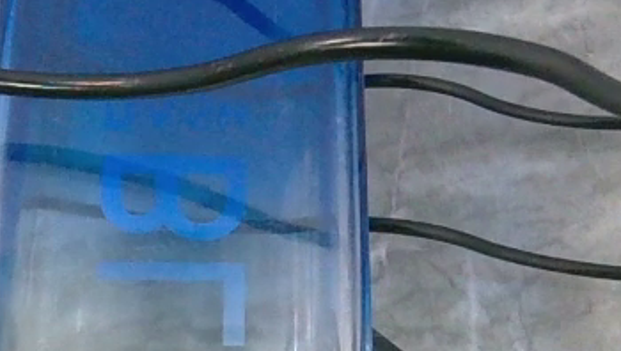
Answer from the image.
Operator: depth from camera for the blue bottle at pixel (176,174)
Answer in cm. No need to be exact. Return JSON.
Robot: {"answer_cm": 11}
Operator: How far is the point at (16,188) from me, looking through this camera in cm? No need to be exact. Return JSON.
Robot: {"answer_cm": 11}
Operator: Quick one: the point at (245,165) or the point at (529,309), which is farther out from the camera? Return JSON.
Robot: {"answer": "point at (529,309)"}
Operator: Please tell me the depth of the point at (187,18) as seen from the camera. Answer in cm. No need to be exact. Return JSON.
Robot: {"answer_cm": 12}
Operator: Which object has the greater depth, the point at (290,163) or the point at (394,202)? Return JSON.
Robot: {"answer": "point at (394,202)"}
